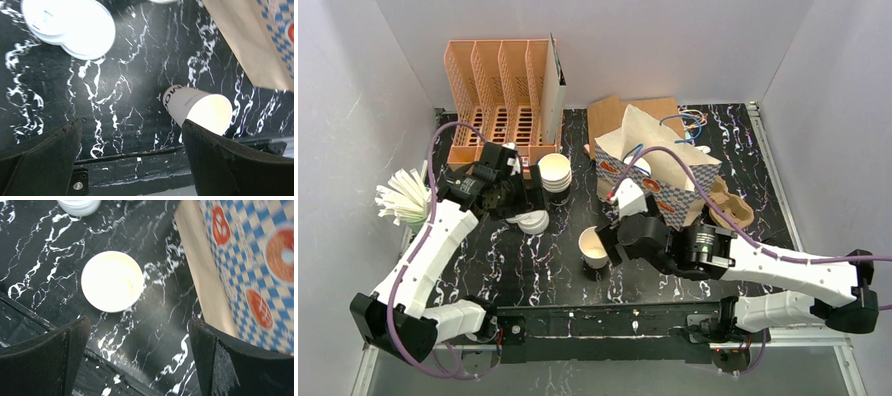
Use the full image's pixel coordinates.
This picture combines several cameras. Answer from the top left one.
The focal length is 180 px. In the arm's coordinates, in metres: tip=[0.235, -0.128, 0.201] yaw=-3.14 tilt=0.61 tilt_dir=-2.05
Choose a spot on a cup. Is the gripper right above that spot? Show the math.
Cup: pixel (200, 108)
Spot straight below the gripper: (100, 75)
Offset right in the picture ≈ 0.137 m
Offset up in the picture ≈ -0.039 m
Picture right, in the arm's axes = (cos(yaw), sin(yaw)) = (cos(-3.14), sin(-3.14)) = (-1.000, -0.002)
Picture up, in the arm's axes = (-sin(yaw), cos(yaw)) = (0.002, -1.000)
Move = offset right * picture right + offset up * picture up = 0.137 * (-1.000, -0.002) + (-0.039) * (0.002, -1.000) = (-0.137, 0.039) m
New position = tip + move = (0.235, -0.128) + (-0.137, 0.039) = (0.098, -0.089) m
Distance to move = sqrt((-0.137)^2 + 0.039^2) = 0.142 m
Lined up (within 0.02 m)? 0.142 >= 0.02, so no
